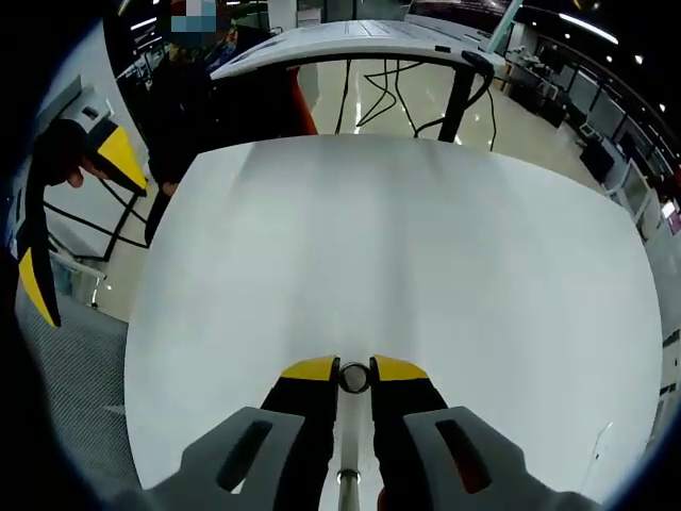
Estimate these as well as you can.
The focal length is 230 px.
How far does the camera sit from point (259, 160)?
9.7 in
Estimate depth: the small metal pin near (355, 378).
3.9 in
Guess how far point (206, 293) is from the lens.
6.6 in
